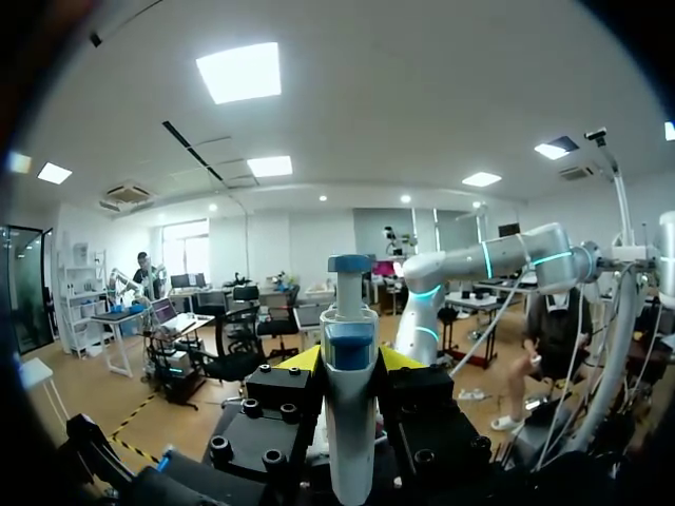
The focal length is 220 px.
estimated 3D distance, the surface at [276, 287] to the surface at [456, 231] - 16.9 ft
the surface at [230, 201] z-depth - 12.5 ft
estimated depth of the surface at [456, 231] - 19.9 ft
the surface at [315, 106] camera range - 5.5 ft
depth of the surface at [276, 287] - 13.1 ft
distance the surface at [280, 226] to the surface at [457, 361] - 15.0 ft
